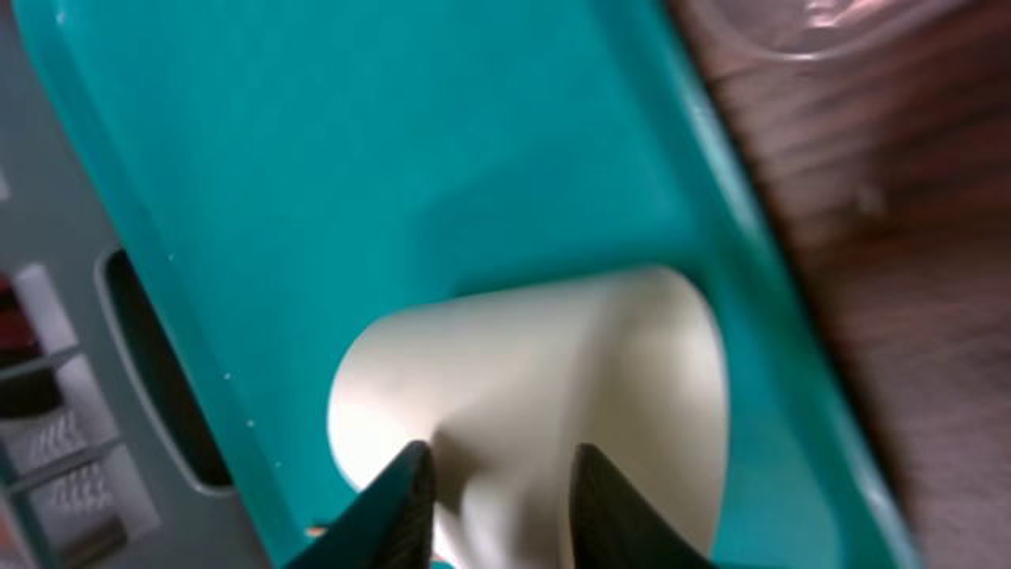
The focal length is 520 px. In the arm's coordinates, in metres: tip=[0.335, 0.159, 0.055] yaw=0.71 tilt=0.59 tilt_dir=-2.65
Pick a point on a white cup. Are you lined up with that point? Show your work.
White cup: at (514, 373)
Where the gripper would land: (500, 470)
Gap right in the picture ≈ -0.001 m
Gap up in the picture ≈ 0.017 m
Picture right, in the arm's axes = (cos(yaw), sin(yaw)) = (cos(0.71), sin(0.71)) = (0.758, 0.652)
Picture up, in the arm's axes = (-sin(yaw), cos(yaw)) = (-0.652, 0.758)
Move = gap right × picture right + gap up × picture up = -0.001 × (0.758, 0.652) + 0.017 × (-0.652, 0.758) = (-0.012, 0.012) m
Target = tip + move = (0.335, 0.159) + (-0.012, 0.012) = (0.323, 0.171) m
Distance to move = √((-0.012)² + 0.012²) = 0.017 m
Lined up (within 0.02 m)? 0.017 < 0.02, so yes
